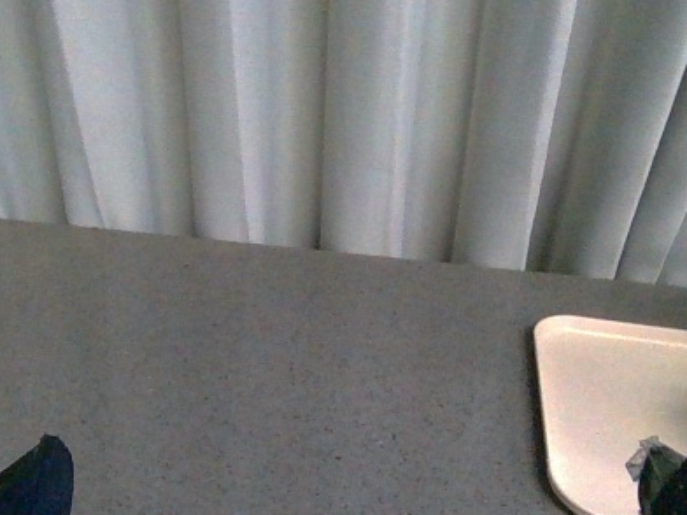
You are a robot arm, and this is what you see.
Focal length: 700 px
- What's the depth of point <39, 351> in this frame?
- I'd estimate 0.525 metres.
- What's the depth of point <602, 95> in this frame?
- I'd estimate 0.637 metres.
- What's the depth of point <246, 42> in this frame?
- I'd estimate 0.614 metres.
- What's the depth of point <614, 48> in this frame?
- I'd estimate 0.613 metres.
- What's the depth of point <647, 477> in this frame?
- I'd estimate 0.100 metres.
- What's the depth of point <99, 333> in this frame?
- I'd estimate 0.553 metres.
